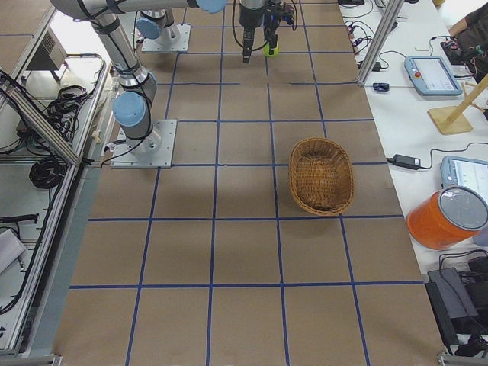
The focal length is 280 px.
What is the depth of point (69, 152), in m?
1.920
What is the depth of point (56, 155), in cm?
191.9
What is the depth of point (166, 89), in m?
1.398
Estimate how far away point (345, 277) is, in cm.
95.5
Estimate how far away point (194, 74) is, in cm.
146.0
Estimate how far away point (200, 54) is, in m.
1.539
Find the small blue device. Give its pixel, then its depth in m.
(377, 86), 1.492 m
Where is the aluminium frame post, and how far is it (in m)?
(389, 16), 1.104 m
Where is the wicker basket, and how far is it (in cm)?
(321, 174), 113.6 cm
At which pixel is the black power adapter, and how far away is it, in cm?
(398, 160), 125.9 cm
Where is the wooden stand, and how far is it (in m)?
(449, 120), 1.371 m
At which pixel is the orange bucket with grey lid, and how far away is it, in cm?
(448, 216), 92.3 cm
